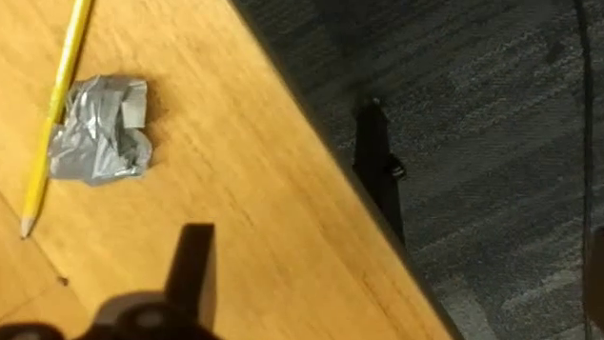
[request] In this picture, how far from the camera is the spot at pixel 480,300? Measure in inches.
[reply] 57.1
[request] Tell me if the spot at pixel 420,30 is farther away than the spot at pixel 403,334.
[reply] yes
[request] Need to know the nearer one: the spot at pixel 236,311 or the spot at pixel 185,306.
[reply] spot at pixel 185,306
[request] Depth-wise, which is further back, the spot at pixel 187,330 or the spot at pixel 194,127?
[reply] spot at pixel 194,127
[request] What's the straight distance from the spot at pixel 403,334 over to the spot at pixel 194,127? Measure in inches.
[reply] 5.3
